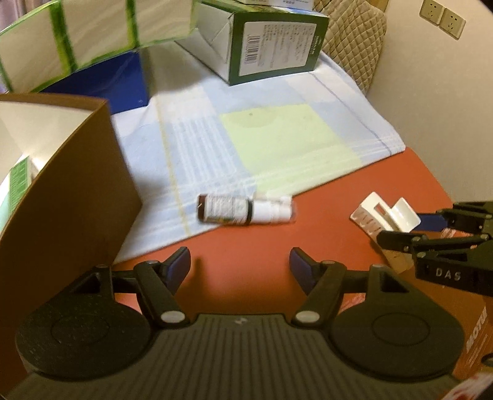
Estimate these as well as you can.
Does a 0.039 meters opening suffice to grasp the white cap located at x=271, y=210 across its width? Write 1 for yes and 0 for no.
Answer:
1
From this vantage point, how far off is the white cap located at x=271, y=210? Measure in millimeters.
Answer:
~201 millimeters
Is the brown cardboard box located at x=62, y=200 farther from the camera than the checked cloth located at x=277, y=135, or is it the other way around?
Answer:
the checked cloth
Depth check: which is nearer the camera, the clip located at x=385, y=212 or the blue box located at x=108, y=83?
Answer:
the clip
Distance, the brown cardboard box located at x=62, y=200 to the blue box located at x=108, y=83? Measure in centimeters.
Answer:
~20.6 centimeters
